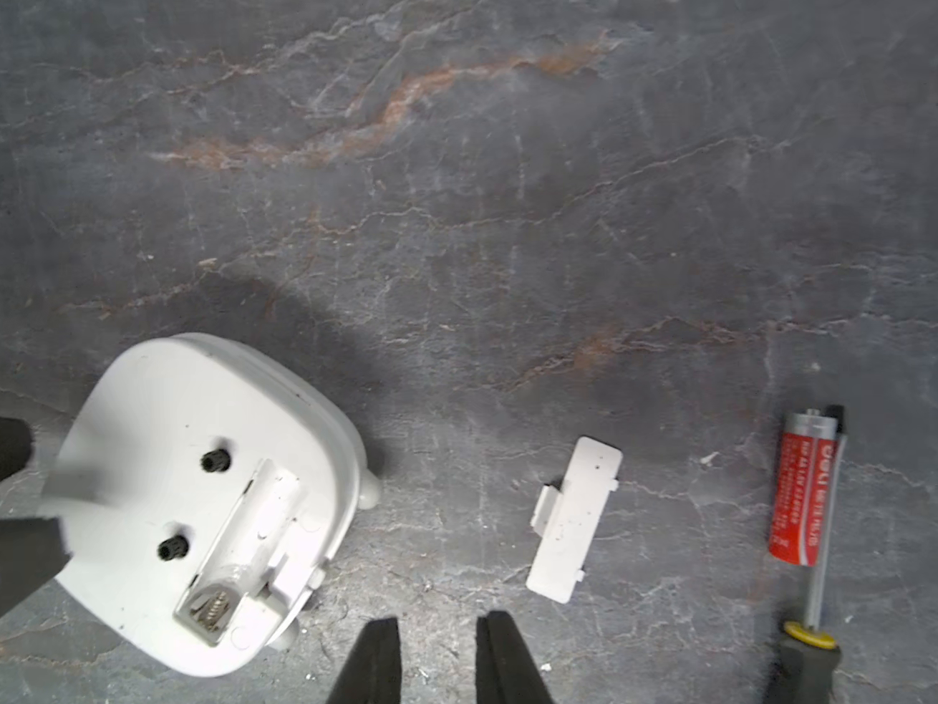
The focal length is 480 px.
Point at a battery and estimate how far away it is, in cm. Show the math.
Location: (808, 429)
Endpoints: (794, 563), (812, 410)
Apparent size = sqrt((812 - 794)**2 + (563 - 410)**2) = 154 px
Real size ~ 4.9 cm
Depth = focal length * real size / apparent size = 480 * 4.9 / 154 = 15.3 cm
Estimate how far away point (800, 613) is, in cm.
17.6
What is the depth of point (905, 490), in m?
0.172
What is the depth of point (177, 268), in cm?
19.0
